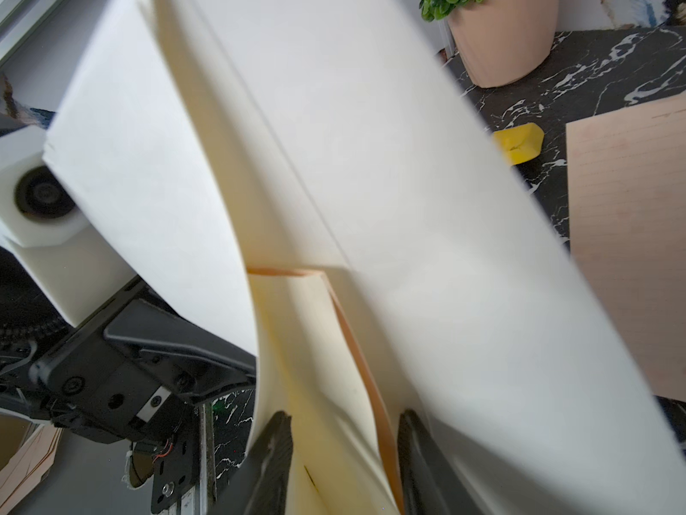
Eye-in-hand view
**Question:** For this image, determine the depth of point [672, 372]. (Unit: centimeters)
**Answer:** The camera is 18.2 cm from point [672, 372].

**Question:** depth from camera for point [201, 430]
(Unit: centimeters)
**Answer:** Depth: 37.2 cm.

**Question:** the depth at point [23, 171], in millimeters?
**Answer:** I'd estimate 88 mm.

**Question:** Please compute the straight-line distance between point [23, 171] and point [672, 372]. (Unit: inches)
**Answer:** My estimate is 13.2 in.

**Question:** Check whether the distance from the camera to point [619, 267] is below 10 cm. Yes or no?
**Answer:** No

